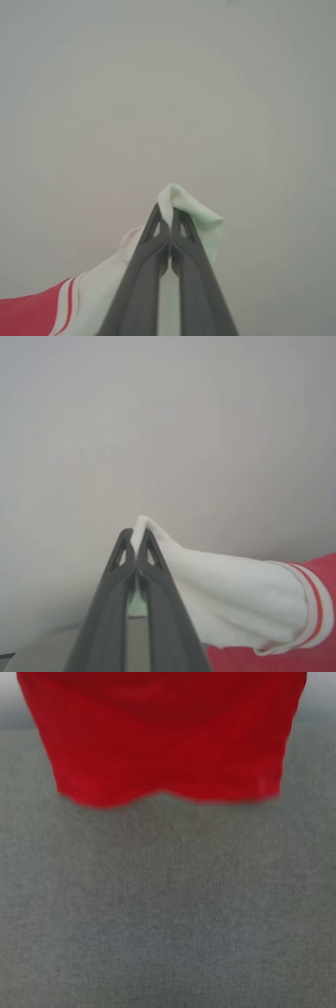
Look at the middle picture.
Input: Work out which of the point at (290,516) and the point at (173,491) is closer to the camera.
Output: the point at (173,491)
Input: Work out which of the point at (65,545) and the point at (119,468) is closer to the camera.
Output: the point at (119,468)
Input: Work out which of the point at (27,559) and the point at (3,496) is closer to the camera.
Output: the point at (3,496)
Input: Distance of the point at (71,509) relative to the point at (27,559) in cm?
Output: 16.4 cm
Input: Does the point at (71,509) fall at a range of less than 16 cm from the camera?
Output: no
